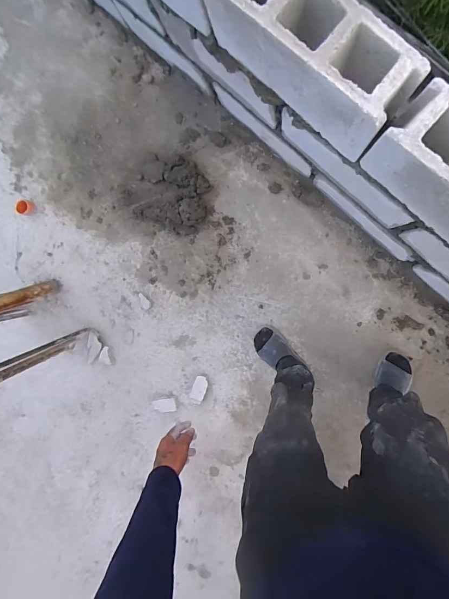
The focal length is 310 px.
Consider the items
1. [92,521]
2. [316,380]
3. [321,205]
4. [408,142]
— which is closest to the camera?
[408,142]

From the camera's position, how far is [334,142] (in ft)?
2.003

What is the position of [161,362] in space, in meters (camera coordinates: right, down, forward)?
(-0.225, 0.224, 1.211)

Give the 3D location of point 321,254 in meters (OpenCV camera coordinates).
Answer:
(0.349, -0.165, 1.068)

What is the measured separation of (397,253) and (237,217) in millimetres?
543

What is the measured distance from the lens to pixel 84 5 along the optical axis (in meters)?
1.078

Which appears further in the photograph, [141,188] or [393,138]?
[141,188]

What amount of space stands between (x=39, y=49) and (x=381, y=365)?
169.5 centimetres

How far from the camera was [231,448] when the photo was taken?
121.1cm

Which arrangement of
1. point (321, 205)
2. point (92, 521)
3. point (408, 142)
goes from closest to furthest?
point (408, 142) → point (321, 205) → point (92, 521)

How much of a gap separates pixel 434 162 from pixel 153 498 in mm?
674

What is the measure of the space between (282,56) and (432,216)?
15.97 inches

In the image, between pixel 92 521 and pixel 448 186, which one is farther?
pixel 92 521

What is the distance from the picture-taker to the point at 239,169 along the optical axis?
1067mm

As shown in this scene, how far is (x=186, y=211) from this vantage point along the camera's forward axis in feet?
3.514

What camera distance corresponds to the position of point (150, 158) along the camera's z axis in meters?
1.116

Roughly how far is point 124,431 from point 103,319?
0.420 metres

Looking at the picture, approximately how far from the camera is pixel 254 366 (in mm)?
1169

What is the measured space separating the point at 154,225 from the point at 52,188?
43.1 centimetres

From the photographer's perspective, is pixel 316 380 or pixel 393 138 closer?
pixel 393 138

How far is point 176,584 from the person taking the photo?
126.6 centimetres

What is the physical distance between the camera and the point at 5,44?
116.0 centimetres

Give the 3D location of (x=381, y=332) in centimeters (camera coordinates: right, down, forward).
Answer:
(55.6, 11.3, 107.0)
